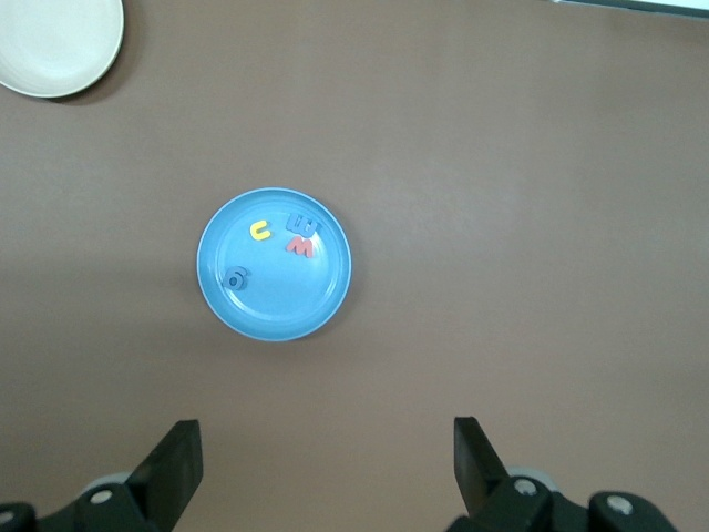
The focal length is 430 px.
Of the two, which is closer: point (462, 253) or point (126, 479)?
point (126, 479)

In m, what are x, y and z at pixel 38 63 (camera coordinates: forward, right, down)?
(0.545, -0.409, -0.262)

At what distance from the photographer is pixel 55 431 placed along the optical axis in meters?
0.584

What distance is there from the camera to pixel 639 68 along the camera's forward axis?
1.865 feet

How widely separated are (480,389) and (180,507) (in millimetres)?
521

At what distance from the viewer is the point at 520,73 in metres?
0.566

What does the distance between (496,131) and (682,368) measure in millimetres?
423

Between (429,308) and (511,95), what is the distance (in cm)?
30.4

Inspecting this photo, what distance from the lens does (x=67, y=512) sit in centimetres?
10.0

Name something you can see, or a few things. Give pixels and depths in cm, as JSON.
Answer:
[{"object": "blue plate", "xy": [289, 305], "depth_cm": 57.3}]

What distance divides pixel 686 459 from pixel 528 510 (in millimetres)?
701

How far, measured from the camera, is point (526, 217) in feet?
1.896

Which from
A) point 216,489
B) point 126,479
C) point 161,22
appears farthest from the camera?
point 216,489

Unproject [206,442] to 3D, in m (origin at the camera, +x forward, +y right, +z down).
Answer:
(0.589, -0.208, 0.242)

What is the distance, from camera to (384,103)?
56.5 centimetres

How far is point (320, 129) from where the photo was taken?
0.565m

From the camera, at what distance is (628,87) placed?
57.0 centimetres
